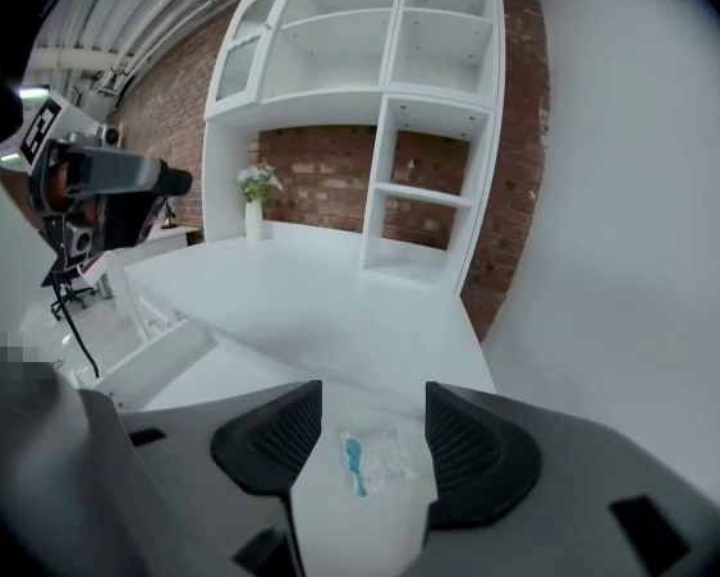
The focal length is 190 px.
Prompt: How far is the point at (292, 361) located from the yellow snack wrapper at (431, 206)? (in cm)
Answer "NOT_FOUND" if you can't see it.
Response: NOT_FOUND

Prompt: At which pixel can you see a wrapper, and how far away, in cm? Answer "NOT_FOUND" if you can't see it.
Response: (372, 459), 23.2 centimeters

